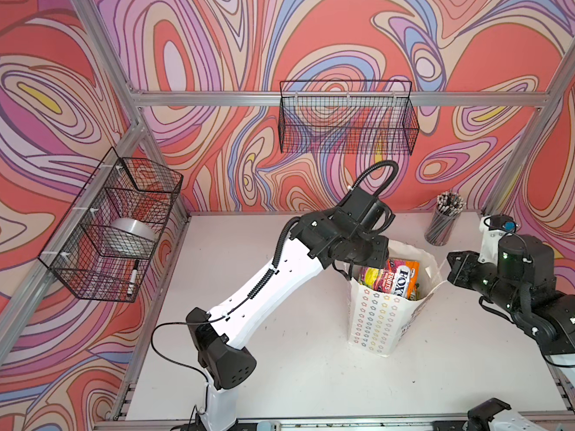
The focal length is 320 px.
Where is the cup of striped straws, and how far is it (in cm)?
(450, 205), 101.5 cm
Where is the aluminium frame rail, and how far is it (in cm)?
(286, 98), 90.2 cm
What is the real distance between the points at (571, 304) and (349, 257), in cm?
33.7
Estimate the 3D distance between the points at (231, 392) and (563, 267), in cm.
91.6
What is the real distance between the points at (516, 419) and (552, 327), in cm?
30.4
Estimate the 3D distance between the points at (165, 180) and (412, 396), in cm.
88.3
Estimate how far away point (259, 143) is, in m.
1.05
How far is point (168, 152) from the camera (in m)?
1.06
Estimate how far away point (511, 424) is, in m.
0.60
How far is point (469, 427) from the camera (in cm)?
68.1
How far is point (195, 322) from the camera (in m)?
0.46
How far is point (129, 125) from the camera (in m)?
0.93
